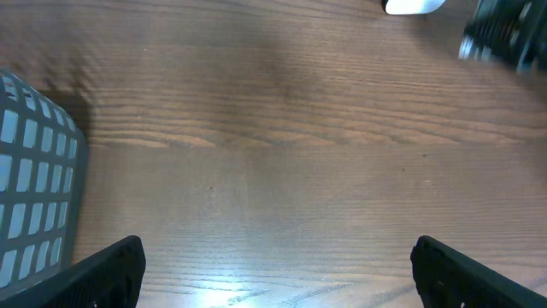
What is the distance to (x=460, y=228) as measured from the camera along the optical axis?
1.244ft

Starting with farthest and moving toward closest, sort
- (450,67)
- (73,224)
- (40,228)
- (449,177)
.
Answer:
(450,67) → (449,177) → (73,224) → (40,228)

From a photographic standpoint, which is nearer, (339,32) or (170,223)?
(170,223)

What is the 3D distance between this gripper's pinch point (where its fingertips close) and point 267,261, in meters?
0.28

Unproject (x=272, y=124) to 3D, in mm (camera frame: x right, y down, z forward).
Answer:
(-6, -42, 381)

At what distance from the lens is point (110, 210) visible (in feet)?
1.13

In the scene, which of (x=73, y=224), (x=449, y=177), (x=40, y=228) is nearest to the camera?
(x=40, y=228)

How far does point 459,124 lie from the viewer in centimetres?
40.5

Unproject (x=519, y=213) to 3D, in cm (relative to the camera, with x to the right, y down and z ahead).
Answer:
(34.5, 8.3, 39.0)

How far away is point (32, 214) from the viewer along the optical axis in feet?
0.78

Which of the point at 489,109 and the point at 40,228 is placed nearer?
the point at 40,228

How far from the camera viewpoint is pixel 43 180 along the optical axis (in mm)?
251

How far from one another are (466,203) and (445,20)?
282 mm

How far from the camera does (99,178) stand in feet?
1.15

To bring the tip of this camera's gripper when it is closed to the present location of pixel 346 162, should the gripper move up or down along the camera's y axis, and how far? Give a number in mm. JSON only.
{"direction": "up", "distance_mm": 24}

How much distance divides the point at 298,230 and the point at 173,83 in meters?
0.26

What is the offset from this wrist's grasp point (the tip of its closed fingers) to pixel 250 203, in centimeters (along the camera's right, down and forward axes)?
(-3.2, 2.8, 26.6)

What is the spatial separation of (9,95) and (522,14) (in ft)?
1.37

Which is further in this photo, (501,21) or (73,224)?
(73,224)

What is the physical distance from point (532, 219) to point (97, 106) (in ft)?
2.04

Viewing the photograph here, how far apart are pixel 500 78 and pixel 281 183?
37.7cm

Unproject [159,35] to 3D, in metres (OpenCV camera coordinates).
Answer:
(-0.165, -0.168, 0.388)

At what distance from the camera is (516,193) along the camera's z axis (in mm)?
394

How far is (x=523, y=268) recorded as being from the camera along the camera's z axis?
378mm

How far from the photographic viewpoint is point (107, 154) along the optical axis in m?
0.36

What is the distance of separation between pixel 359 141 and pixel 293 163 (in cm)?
9.8

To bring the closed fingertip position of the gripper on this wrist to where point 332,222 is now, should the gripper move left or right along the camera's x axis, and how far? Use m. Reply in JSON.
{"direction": "right", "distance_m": 0.076}
